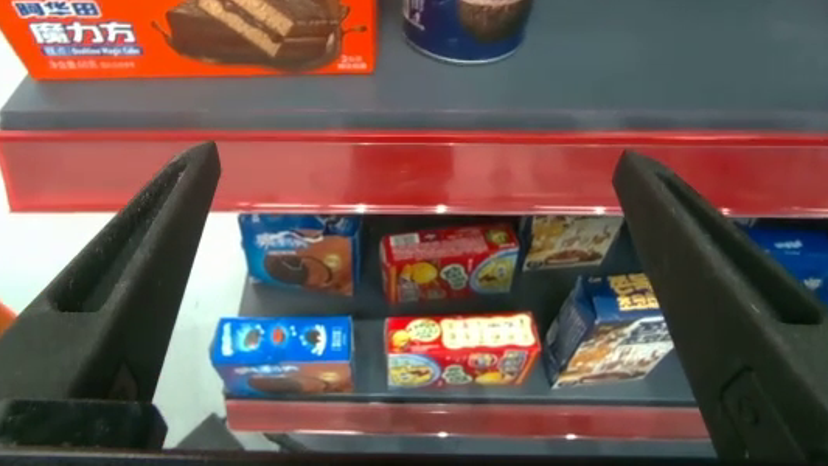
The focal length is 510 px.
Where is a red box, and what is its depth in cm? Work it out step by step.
Position in the image: (446, 350)
Endpoints: (388, 353), (540, 347)
Apparent size = √((540 - 388)² + (353 - 347)²) = 152 px
Physical size ≈ 14.5 cm
Distance = focal length · physical size / apparent size = 510 · 14.5 / 152 = 48.7 cm
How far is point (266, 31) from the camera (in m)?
0.231
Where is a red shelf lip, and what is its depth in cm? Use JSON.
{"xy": [443, 171], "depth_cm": 23.2}
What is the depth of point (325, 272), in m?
0.588
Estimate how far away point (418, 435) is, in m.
0.558
